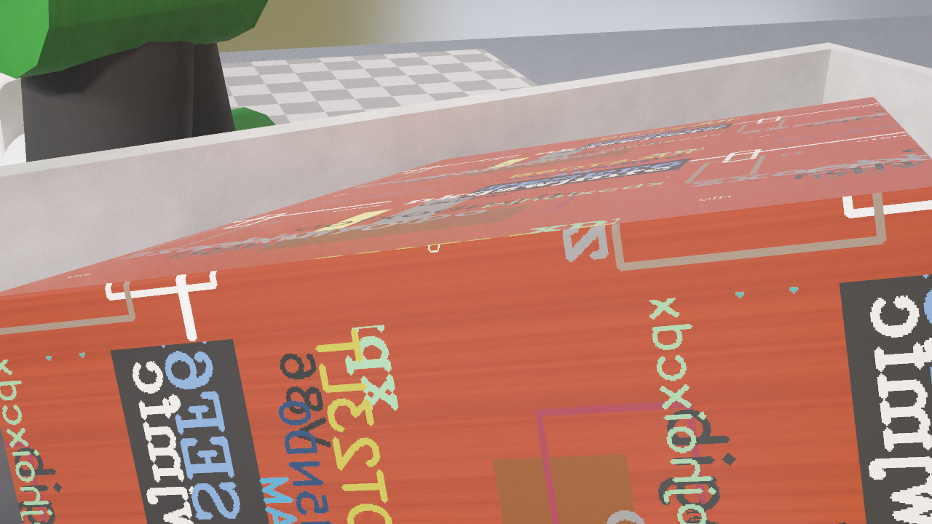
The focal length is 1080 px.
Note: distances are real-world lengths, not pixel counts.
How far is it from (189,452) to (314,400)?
3.2cm

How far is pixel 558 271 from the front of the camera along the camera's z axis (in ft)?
0.622

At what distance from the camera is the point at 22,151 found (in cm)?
67.9

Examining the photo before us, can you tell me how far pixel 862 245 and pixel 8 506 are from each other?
1.333ft

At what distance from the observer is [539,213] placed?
0.723 ft

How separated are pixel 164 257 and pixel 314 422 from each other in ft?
0.231

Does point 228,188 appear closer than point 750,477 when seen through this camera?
No

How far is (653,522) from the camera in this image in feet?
0.633

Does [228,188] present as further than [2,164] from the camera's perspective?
No

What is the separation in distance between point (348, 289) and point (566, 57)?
4.665 m

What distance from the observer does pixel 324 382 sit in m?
0.209

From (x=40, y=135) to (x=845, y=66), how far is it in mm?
452

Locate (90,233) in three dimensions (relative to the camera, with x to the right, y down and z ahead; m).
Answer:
(-0.154, -0.011, 0.441)

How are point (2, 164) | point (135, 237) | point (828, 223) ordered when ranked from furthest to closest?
point (2, 164)
point (135, 237)
point (828, 223)

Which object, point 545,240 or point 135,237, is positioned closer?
point 545,240

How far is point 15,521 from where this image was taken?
0.469 meters

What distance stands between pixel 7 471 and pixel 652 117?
366mm

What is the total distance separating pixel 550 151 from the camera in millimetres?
441

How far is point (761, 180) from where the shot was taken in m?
0.215

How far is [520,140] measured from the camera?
0.545 meters

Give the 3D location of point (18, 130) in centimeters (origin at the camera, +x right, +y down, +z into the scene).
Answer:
(-28.8, -8.5, 69.2)

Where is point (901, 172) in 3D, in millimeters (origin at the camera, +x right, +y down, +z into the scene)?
(78, -16, 192)

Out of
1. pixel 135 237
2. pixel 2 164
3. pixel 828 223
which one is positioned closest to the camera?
pixel 828 223
